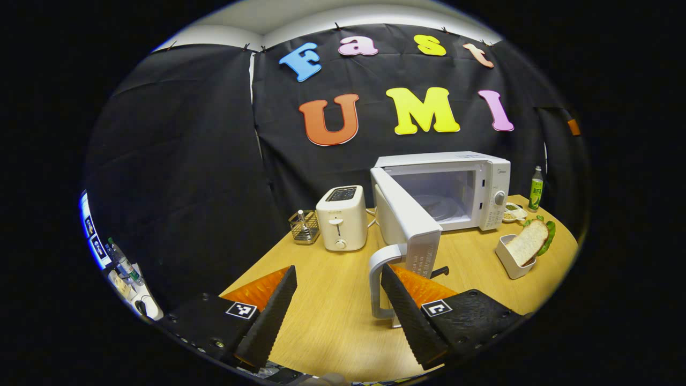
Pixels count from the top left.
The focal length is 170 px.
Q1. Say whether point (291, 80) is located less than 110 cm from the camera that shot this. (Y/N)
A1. Y.

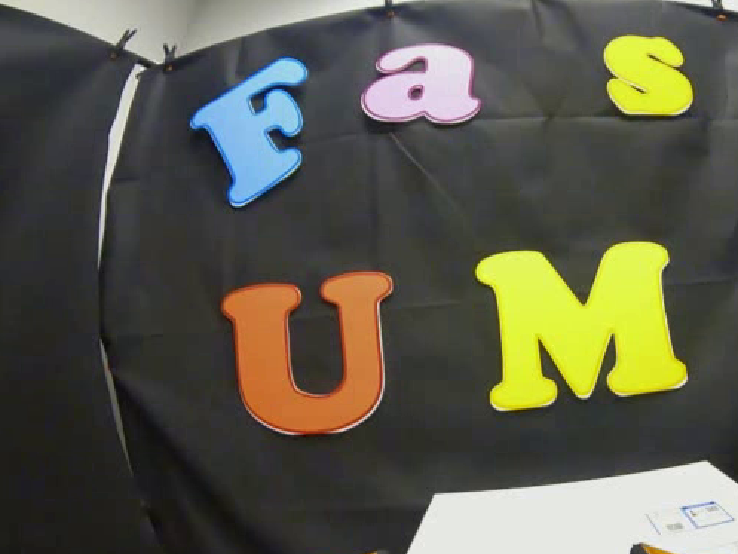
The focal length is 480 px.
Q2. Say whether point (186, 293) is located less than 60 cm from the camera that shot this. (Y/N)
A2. N.

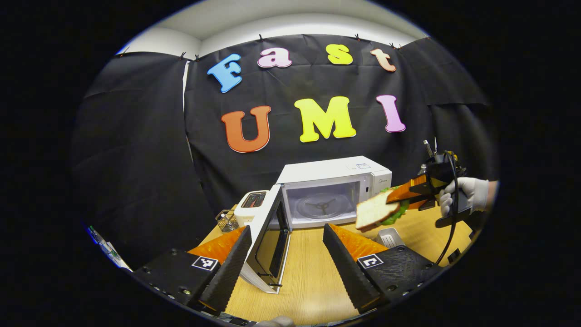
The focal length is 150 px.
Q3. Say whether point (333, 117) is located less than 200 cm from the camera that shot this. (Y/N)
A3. Y.

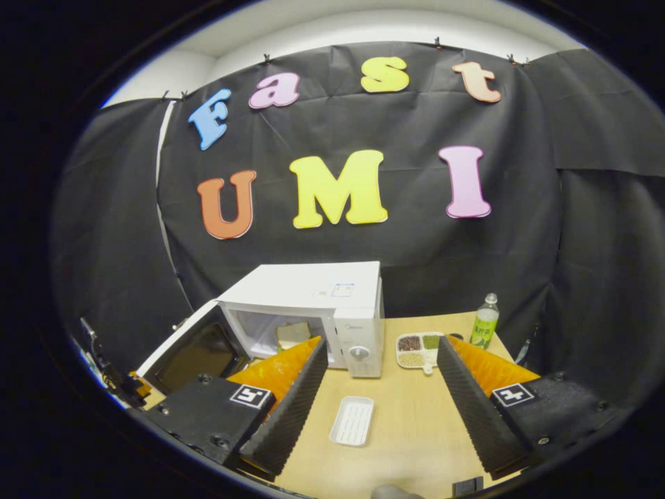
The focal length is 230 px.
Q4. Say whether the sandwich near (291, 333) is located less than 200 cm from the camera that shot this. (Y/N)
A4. Y.

